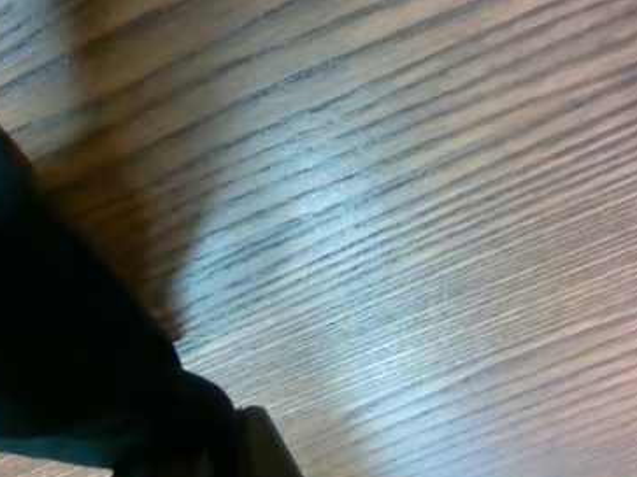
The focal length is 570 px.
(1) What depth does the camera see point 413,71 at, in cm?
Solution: About 13.9 cm
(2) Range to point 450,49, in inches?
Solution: About 5.4 in
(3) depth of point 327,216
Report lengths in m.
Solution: About 0.161 m
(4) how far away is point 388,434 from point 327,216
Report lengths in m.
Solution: About 0.116 m
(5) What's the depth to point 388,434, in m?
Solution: About 0.237 m
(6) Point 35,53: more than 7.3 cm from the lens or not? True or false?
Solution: True
